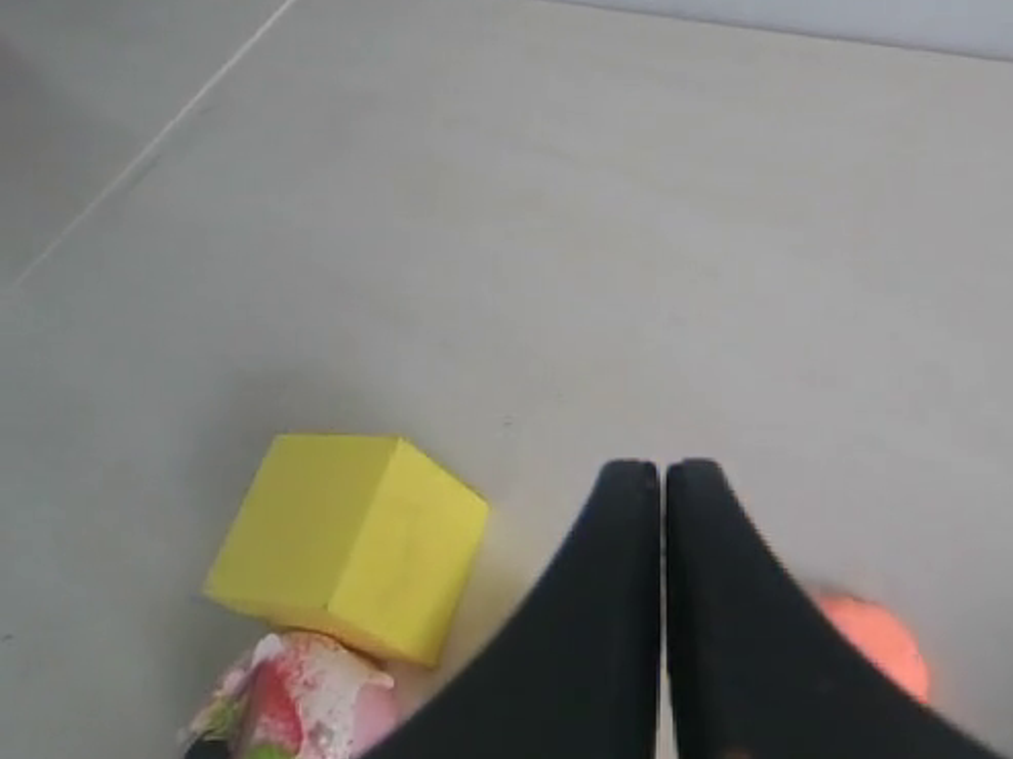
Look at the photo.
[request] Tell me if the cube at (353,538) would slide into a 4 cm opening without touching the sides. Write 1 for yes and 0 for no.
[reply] 0
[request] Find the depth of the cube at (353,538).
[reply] About 33.3 cm
